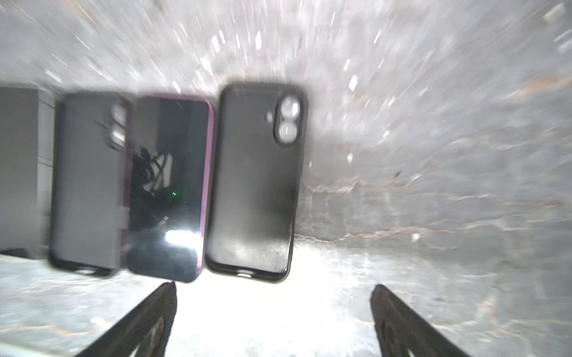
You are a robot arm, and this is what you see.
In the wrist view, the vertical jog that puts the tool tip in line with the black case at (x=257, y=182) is 0.01 m up.
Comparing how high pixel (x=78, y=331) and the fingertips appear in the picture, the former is lower.
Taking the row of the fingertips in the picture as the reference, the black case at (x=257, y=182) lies above it.
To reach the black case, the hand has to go left.
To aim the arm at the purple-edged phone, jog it 0.09 m to the left and 0.01 m up.
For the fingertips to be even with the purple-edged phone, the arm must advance 0.09 m.
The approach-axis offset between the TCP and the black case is 0.09 m.
